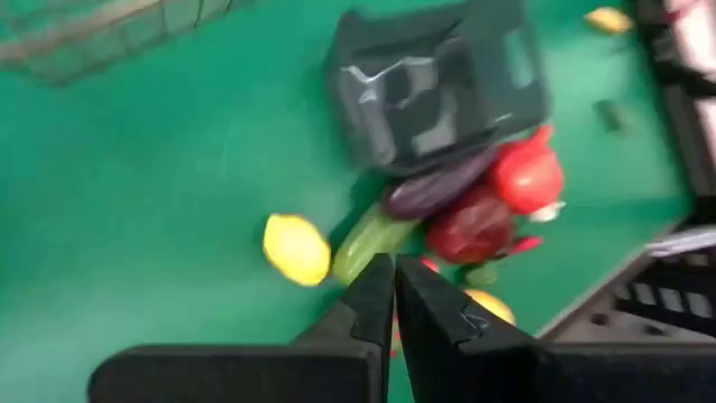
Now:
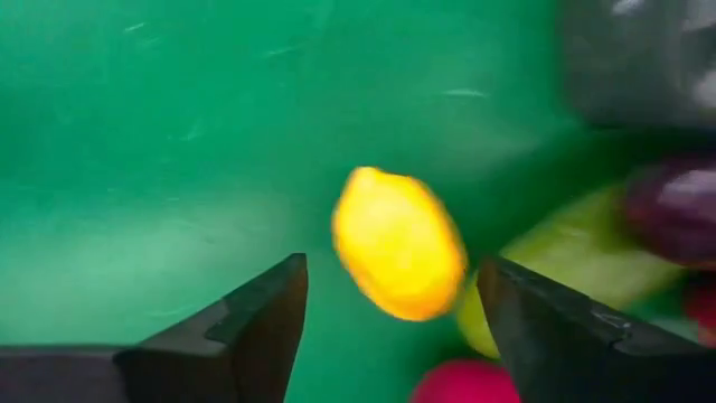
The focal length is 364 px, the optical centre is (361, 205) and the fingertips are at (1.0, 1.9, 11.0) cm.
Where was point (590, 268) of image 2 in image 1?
[380, 234]
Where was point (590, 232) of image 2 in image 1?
[378, 218]
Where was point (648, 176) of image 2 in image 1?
[386, 192]
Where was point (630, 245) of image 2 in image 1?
[394, 219]
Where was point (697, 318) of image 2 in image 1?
[432, 242]
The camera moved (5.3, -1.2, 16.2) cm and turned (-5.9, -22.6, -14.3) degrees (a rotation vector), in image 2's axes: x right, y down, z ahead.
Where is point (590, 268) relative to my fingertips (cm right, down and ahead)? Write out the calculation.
In image 1: (380, 234)
Lens distortion: small
Corrected for the turn = (380, 234) rotated by (5.9, 22.6, 14.3) degrees = (529, 221)
Parallax in x = 529 - 590 = -61 px
Pixels from centre = 529 - 361 = 168 px
Depth = (focal length · move right - pixels from centre · move ahead) / parallax = (364 · 5.3 - 168 · 16.2) / (-61) = (1929.2 - 2721.6) / (-61) = -792.4 / (-61) = 13.0 cm
Right of the camera = (x - centre x) · depth / focal length = (590 - 361) · 13.0 / 364 = 8.2 cm
Down from the camera = (y - centre y) · depth / focal length = (268 - 205) · 13.0 / 364 = 2.2 cm
Offset = (right, down, depth) - fingertips = (8.2, 2.2, 13.0) - (1.0, 1.9, 11.0) = (7.2, 0.3, 2.0) cm
If I closed now, would that point be between the fingertips? no
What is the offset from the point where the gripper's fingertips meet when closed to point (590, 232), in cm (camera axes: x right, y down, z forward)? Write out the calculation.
In image 1: (378, 218)
Lens distortion: small
Corrected for the turn = (378, 218) rotated by (5.9, 22.6, 14.3) degrees = (532, 203)
Parallax in x = 532 - 590 = -58 px
Pixels from centre = 532 - 361 = 171 px
Depth = (focal length · move right - pixels from centre · move ahead) / parallax = (364 · 5.3 - 171 · 16.2) / (-58) = (1929.2 - 2770.2) / (-58) = -841 / (-58) = 14.5 cm
Right of the camera = (x - centre x) · depth / focal length = (590 - 361) · 14.5 / 364 = 9.1 cm
Down from the camera = (y - centre y) · depth / focal length = (232 - 205) · 14.5 / 364 = 1.1 cm
Offset = (right, down, depth) - fingertips = (9.1, 1.1, 14.5) - (1.0, 1.9, 11.0) = (8.1, -0.8, 3.5) cm
If I closed now, would that point be between the fingertips? no
